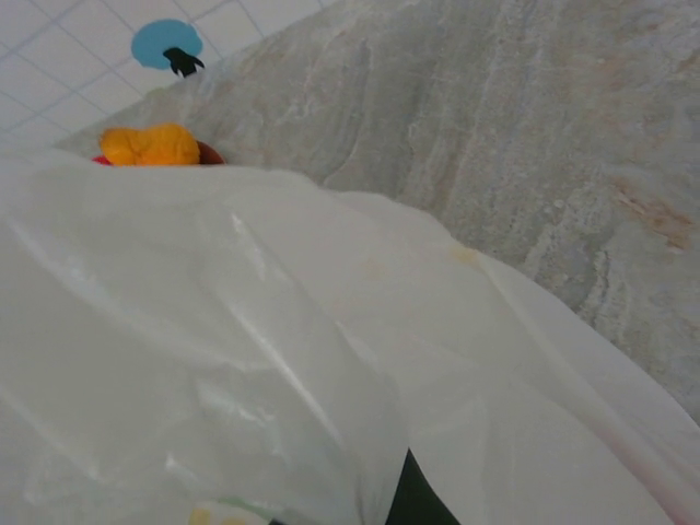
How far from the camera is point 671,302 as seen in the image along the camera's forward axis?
0.22 meters

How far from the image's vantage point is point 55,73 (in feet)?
1.71

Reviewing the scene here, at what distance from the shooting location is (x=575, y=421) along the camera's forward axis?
0.15 meters

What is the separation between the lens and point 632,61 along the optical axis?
10.81 inches

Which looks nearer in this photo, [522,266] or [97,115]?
[522,266]

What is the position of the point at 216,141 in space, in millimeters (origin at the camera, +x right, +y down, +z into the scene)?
(-142, -125, 438)

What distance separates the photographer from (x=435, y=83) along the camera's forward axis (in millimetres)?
339

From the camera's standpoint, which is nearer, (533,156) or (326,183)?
(533,156)

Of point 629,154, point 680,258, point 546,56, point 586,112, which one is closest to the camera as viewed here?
point 680,258

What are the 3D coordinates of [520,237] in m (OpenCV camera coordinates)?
(0.105, -0.016, 0.269)

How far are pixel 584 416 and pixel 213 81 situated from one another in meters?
0.48

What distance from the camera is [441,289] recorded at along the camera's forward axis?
0.18 meters

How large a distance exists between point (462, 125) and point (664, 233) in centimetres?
14.9

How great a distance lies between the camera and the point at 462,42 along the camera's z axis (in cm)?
34.1

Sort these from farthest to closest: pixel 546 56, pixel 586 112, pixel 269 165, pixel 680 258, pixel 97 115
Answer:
pixel 97 115
pixel 269 165
pixel 546 56
pixel 586 112
pixel 680 258

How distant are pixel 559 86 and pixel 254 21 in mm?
344

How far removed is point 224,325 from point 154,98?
474 millimetres

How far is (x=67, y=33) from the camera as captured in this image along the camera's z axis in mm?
472

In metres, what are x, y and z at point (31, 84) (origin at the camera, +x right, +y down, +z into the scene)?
(-0.406, -0.224, 0.532)

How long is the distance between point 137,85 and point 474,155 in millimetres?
460

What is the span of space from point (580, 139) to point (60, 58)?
0.57 metres

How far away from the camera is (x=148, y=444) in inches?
5.73

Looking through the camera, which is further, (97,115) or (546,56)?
(97,115)
